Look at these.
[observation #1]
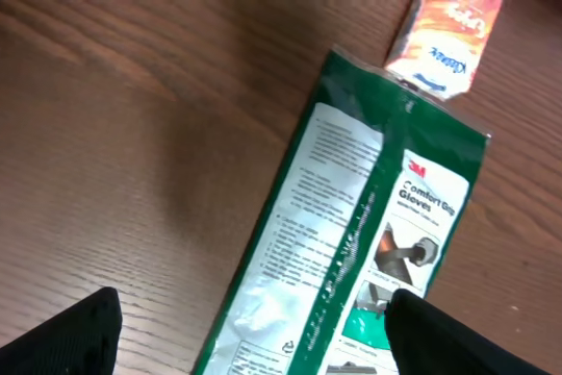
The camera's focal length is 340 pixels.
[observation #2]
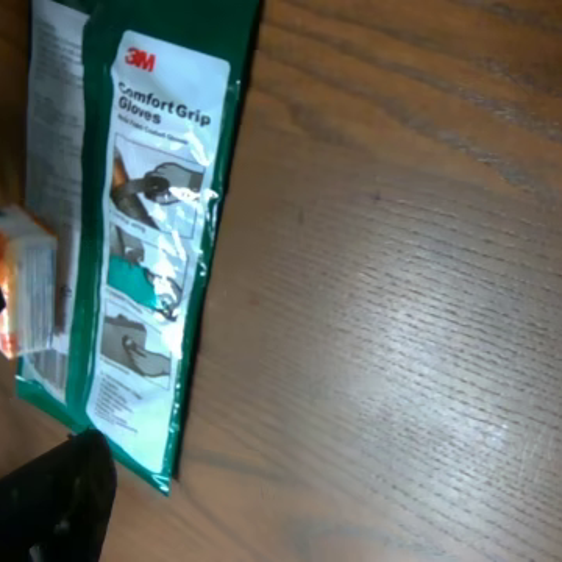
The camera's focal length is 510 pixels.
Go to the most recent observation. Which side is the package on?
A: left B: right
A

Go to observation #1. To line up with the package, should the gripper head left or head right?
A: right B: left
A

